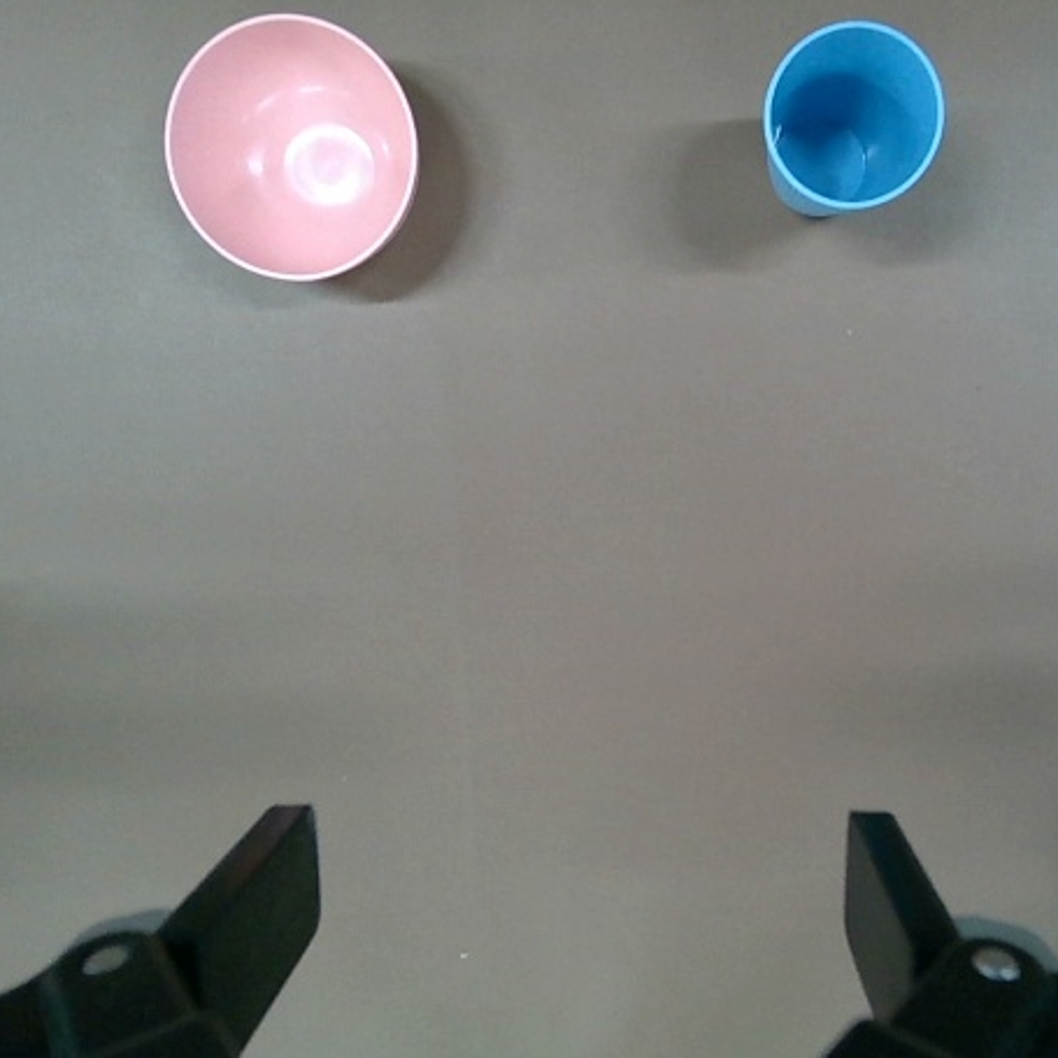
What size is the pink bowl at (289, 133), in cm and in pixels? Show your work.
Real size ≈ 13.7 cm
Edge pixels: (203, 236), (381, 58)
Size in pixels = √((381 − 203)² + (236 − 58)²) = 252 px
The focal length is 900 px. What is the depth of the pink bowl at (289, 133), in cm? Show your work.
Depth = focal length × real size ÷ size in pixels = 900 × 13.7 ÷ 252 = 48.9 cm
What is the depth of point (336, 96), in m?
0.51
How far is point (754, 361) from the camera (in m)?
0.54
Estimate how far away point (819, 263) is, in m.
0.53
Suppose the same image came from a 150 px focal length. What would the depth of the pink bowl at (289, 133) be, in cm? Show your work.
Depth = focal length × real size ÷ size in pixels = 150 × 13.7 ÷ 252 = 8.2 cm
